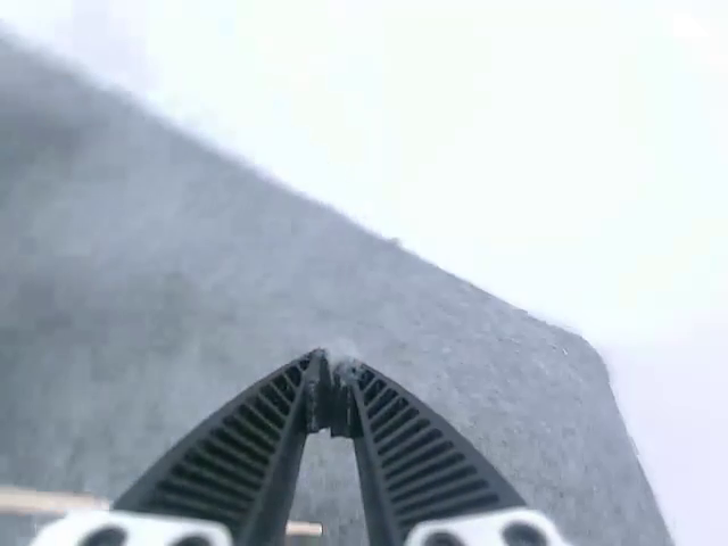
the surface at (499,400)/the surface at (166,342) farther from lens - The surface at (499,400).
the surface at (135,266) → the surface at (216,238) length - 7.6 centimeters.
depth reading for the surface at (532,49) - 43.0 centimeters.
